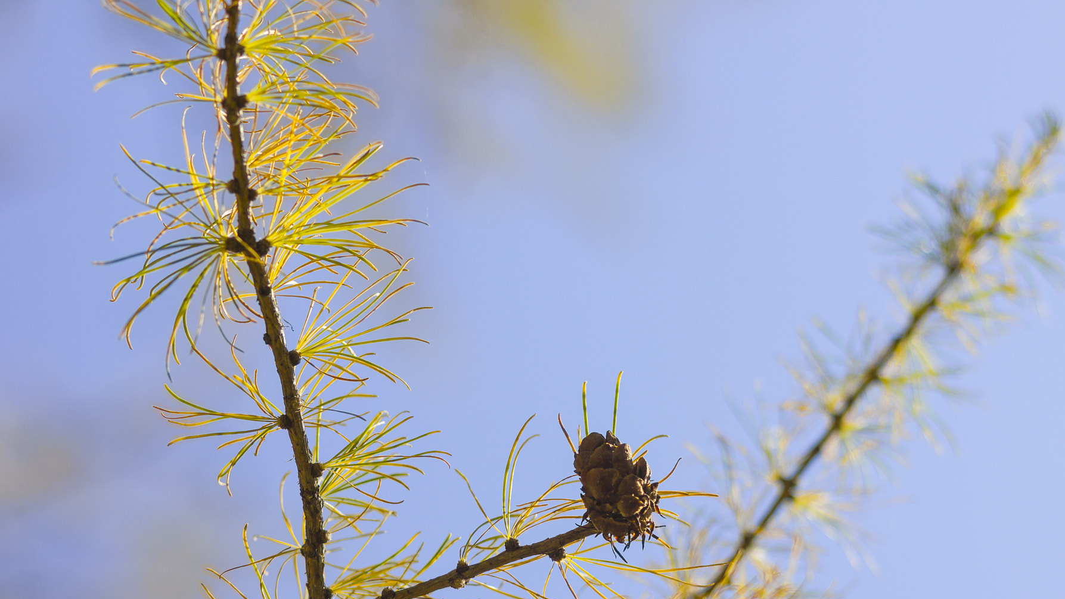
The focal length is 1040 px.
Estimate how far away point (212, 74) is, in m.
0.260
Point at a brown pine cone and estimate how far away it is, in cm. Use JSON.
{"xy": [615, 488], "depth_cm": 22.7}
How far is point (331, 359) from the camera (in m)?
0.279
